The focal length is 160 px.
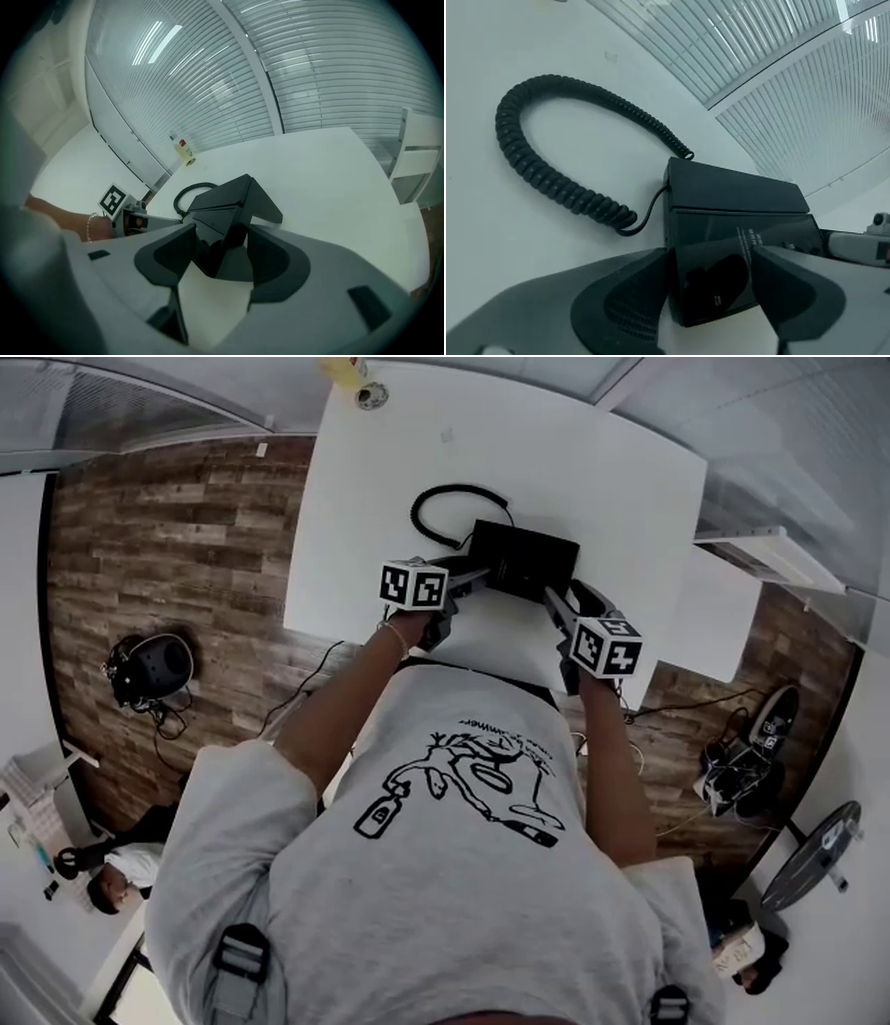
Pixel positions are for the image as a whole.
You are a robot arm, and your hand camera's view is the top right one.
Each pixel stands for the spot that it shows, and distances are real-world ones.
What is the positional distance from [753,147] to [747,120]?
0.491ft

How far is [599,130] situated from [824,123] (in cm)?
78.3

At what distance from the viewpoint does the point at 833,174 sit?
2.389 ft

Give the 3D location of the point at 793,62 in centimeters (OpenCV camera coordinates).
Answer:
(31.0, -30.4, 28.1)

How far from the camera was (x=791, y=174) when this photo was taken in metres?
0.733

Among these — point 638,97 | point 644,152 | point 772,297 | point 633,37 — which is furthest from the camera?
point 633,37

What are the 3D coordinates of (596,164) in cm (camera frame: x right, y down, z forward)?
(-5.1, -0.8, 11.6)

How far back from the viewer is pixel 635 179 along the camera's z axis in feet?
0.443

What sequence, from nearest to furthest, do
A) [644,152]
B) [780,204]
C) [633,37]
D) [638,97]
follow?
[780,204] → [644,152] → [638,97] → [633,37]

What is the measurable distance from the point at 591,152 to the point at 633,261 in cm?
8.1

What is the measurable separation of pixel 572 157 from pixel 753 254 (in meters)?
0.126

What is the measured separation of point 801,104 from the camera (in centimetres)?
40.7

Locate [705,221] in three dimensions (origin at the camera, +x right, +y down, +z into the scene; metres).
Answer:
(0.023, 0.029, 0.101)

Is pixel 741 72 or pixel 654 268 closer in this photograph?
pixel 654 268

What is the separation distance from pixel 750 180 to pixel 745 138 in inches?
19.69

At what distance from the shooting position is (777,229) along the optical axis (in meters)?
0.102

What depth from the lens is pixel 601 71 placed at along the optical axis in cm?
16.7

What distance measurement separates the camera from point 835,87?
0.324m

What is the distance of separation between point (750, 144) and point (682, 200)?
0.579 meters

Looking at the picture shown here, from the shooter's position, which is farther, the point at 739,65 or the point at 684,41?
the point at 739,65

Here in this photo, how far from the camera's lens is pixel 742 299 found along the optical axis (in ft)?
0.256

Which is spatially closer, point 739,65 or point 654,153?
point 654,153

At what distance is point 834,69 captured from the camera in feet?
0.914
